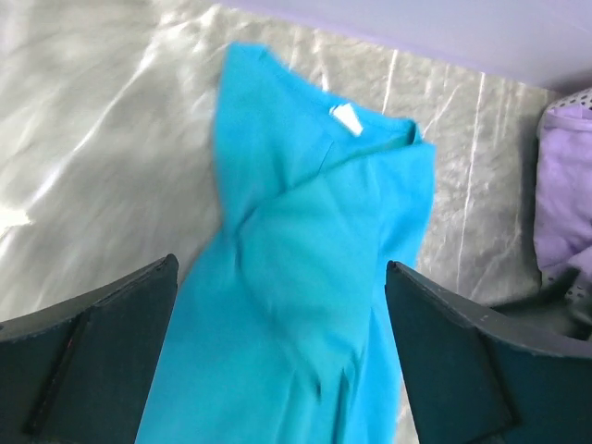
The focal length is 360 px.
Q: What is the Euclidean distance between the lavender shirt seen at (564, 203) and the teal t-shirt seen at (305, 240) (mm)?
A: 355 mm.
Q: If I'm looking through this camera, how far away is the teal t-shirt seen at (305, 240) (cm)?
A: 26.7 cm.
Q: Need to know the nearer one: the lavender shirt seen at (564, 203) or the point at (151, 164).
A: The point at (151, 164).
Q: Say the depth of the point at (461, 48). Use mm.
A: 352 mm.
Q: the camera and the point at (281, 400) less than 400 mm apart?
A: Yep.
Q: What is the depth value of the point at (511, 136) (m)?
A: 0.456 m.
